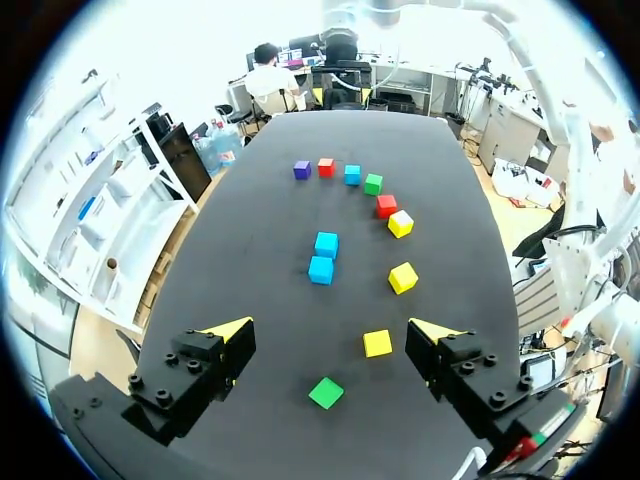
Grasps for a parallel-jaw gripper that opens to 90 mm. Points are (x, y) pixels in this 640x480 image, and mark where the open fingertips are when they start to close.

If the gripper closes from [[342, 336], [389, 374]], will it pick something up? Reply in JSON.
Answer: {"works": false, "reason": "slips"}

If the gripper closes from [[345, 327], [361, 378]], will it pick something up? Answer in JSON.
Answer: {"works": false, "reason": "misses"}

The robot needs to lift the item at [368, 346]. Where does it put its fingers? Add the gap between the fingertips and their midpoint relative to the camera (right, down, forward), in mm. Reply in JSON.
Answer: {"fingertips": [[356, 348], [394, 342]], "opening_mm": 53, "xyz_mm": [62, 134, 254]}

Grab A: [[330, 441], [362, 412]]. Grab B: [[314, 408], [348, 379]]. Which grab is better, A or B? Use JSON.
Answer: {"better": "B", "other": "misses"}

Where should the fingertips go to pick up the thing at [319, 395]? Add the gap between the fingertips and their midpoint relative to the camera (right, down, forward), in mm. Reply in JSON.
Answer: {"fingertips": [[312, 379], [343, 403]], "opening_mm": 52, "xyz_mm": [-2, 190, 224]}

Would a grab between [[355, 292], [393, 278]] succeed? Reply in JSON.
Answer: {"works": false, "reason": "finger_hits_object"}

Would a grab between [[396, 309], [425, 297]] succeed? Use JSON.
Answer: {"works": false, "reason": "misses"}

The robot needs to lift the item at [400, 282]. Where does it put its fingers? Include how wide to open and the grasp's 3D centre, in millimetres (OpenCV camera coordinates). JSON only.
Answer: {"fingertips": [[383, 289], [418, 273]], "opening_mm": 62, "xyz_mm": [108, 55, 301]}

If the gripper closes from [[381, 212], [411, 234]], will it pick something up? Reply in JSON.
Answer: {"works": false, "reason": "blocked"}

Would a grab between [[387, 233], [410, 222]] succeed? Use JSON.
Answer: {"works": true}

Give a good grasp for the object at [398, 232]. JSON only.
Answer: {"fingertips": [[386, 220], [412, 235]]}

